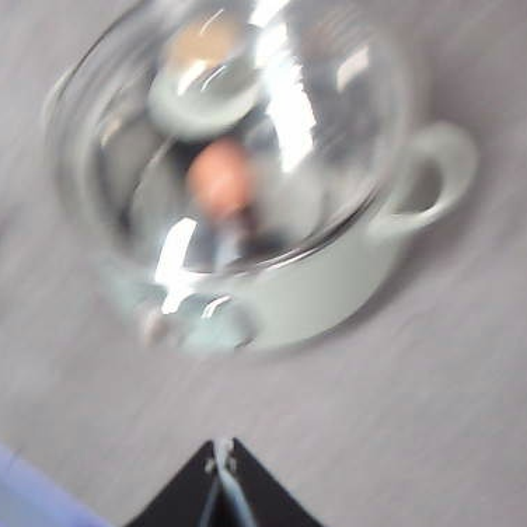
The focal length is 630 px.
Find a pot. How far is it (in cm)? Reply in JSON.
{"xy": [324, 302], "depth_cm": 42.0}
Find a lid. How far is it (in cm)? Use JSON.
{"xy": [309, 128], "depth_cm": 49.7}
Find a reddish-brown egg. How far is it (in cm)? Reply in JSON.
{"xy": [219, 178], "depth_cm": 44.7}
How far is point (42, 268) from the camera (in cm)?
58.0
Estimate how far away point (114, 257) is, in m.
0.405
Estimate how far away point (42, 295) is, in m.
0.569
